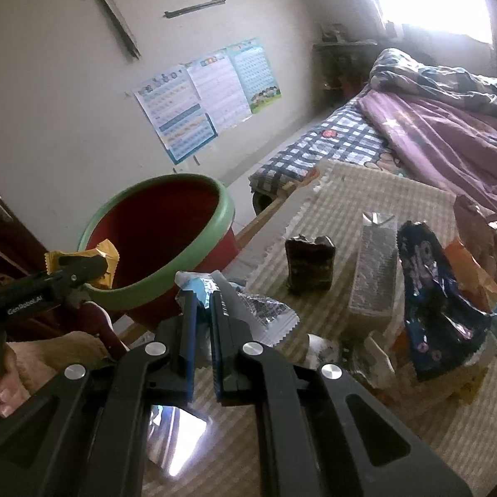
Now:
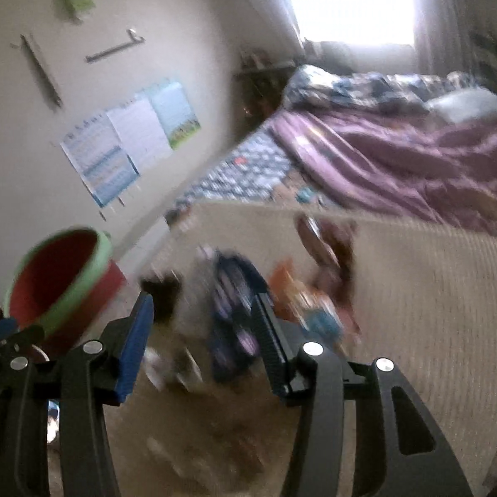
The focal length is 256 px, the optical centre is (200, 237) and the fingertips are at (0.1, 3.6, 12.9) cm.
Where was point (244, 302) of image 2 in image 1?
[438, 285]
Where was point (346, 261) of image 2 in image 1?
out of view
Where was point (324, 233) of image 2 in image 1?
[481, 220]
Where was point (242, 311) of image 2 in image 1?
[440, 295]
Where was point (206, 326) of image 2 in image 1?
[396, 308]
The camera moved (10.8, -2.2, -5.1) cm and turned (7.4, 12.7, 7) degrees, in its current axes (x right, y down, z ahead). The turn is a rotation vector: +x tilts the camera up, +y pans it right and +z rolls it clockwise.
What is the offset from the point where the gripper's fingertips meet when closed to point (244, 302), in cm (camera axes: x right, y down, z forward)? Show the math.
Match in image 1: (438, 285)
Lens distortion: too large to triangulate
Depth ≈ 20.6 cm
Right of the camera ≈ 3.6 cm
Down from the camera ≈ 5.4 cm
From the fingertips = (right, down, depth) - fingertips = (3.6, 5.4, 20.6) - (0.1, 3.6, 12.9) = (3.5, 1.8, 7.7) cm
Between the fingers? no
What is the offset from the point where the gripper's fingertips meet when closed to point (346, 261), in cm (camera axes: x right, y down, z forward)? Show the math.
Match in image 1: out of view, so can't triangulate
Depth ≈ 21.5 cm
Right of the camera ≈ 13.9 cm
Down from the camera ≈ 2.3 cm
From the fingertips = (right, down, depth) - fingertips = (13.9, 2.3, 21.5) - (0.1, 3.6, 12.9) = (13.8, -1.3, 8.6) cm
Between the fingers? no
